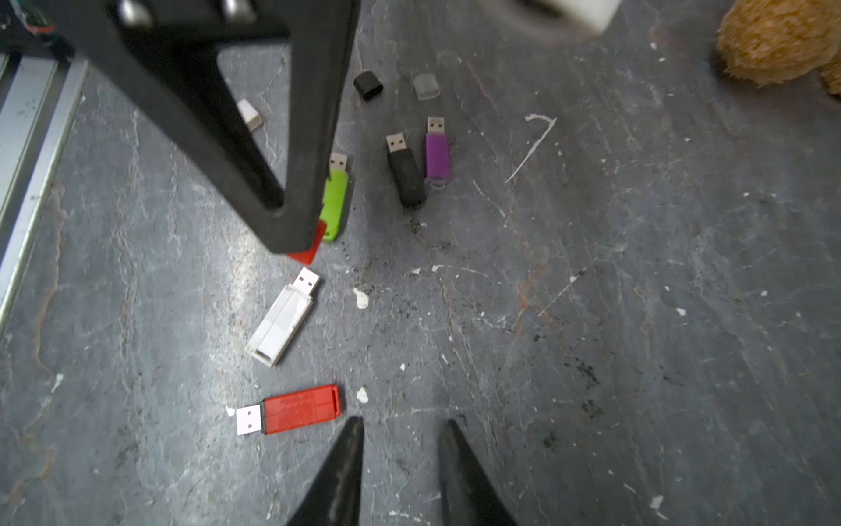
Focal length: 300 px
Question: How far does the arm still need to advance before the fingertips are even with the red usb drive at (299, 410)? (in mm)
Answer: 48 millimeters

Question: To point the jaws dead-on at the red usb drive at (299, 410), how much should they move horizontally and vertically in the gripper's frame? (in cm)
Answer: 5.9 centimeters left, then 5.1 centimeters down

